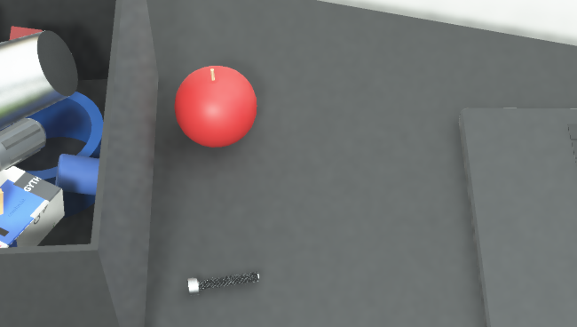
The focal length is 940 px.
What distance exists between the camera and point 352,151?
751mm

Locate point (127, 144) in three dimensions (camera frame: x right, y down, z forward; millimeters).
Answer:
(-104, -12, 606)

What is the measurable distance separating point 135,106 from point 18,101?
0.260 feet

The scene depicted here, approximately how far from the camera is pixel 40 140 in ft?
1.938

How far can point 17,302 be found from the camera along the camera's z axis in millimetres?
519

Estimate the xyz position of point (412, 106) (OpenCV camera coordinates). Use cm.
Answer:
(10.2, -4.7, 78.2)

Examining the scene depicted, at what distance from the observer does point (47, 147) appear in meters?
0.752

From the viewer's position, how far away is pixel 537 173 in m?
0.719

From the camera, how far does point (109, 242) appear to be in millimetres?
522

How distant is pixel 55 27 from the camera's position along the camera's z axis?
0.754 m

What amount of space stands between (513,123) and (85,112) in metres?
0.334

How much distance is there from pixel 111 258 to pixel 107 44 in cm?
29.3

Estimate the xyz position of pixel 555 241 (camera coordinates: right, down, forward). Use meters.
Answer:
(0.190, 0.055, 0.679)

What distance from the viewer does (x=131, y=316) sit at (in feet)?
1.945

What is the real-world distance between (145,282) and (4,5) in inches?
9.87

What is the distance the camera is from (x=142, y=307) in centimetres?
64.4

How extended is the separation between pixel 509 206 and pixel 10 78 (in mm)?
367
